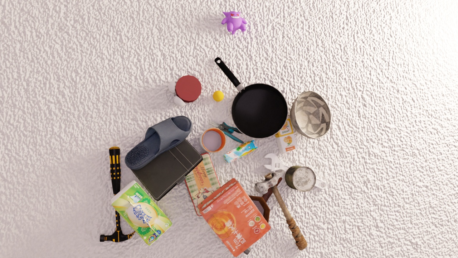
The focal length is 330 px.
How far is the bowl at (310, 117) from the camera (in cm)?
122.5
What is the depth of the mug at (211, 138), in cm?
114.2
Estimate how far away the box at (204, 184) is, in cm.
115.5
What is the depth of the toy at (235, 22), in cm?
121.5
